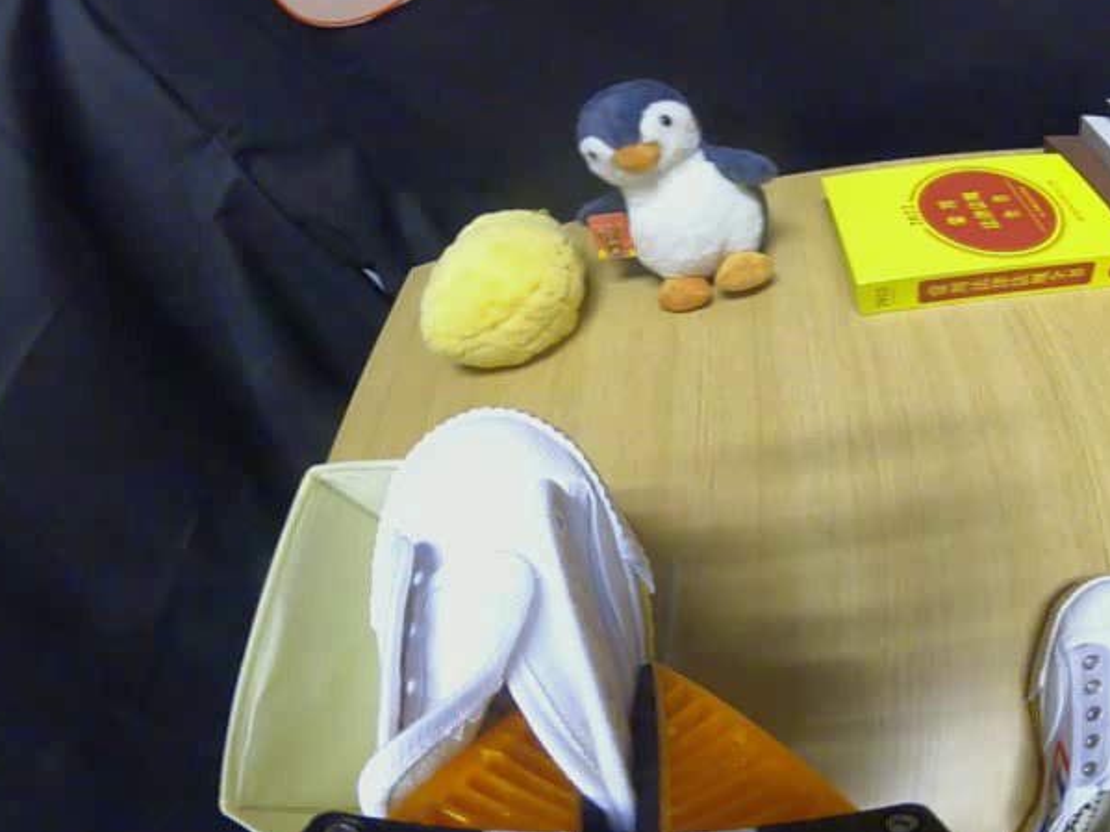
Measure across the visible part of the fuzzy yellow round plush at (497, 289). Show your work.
Physical span ≈ 14.5 cm
Edge pixels: (425, 289), (584, 289)
Span in pixels = 584 − 425 = 159 px
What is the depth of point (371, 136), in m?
0.772
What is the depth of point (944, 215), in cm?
44.7
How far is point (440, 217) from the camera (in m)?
0.926
